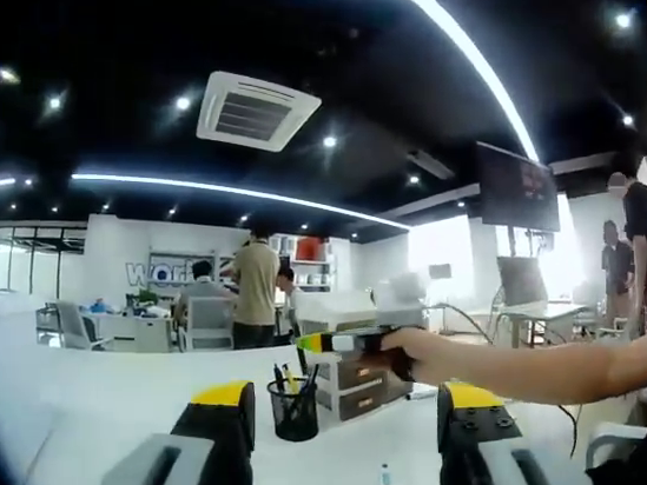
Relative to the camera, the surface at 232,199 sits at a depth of 453 cm.
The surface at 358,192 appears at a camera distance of 459 cm.
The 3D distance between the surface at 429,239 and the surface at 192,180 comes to 491 cm.
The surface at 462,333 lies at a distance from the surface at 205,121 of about 540 cm.
